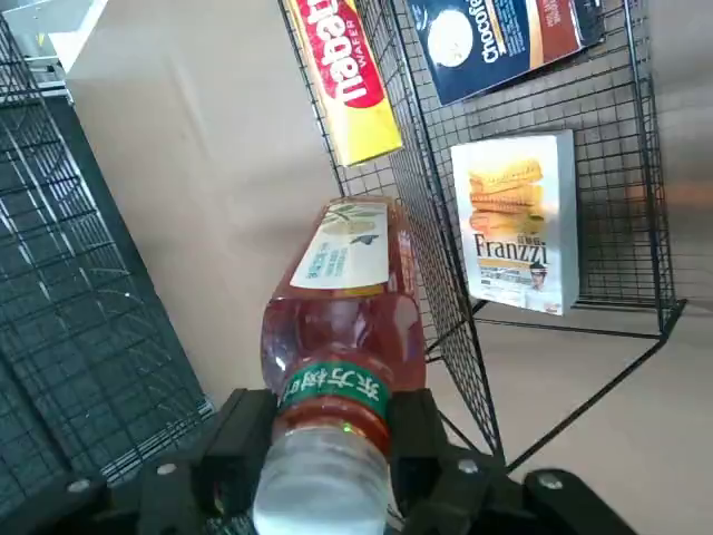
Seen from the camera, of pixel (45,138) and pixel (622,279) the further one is pixel (45,138).
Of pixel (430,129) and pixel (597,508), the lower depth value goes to pixel (597,508).
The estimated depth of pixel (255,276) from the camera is 906mm.
